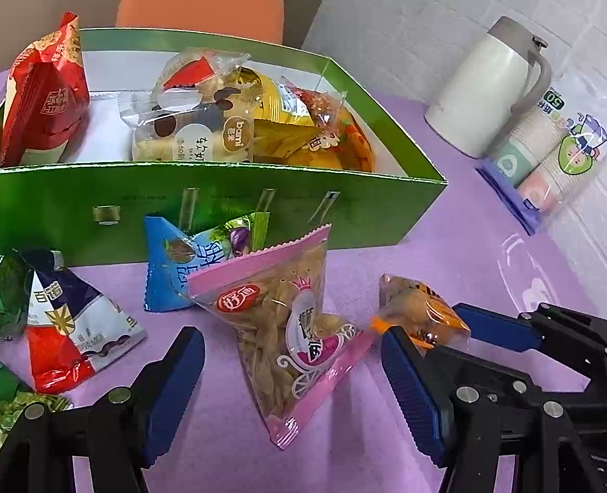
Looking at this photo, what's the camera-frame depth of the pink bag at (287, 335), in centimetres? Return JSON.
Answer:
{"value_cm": 12.6}
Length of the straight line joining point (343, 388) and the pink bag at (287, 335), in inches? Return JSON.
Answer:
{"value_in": 2.3}
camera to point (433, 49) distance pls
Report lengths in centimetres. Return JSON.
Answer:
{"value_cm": 57.5}
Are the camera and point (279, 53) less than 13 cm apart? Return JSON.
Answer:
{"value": false}
